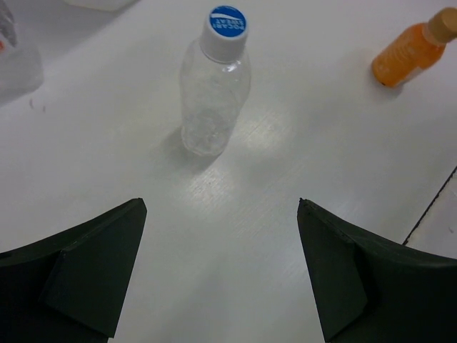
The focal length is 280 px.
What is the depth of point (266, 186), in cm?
37.7
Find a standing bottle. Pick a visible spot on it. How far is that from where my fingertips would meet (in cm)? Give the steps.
Where the fingertips would meet: pixel (218, 206), depth ≈ 14.9 cm
Standing bottle: pixel (214, 93), depth ≈ 22.5 cm
Ahead = object depth − fingertip depth = 22.5 − 14.9 = 7.6 cm
Right of the fingertips ≈ -0.7 cm
Down from the fingertips ≈ -8.2 cm
Total distance = √(ahead² + right² + down²) = √(7.6² + (-0.7)² + (-8.2)²) = 11.2 cm
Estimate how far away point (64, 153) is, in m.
0.340
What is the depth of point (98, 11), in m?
0.391
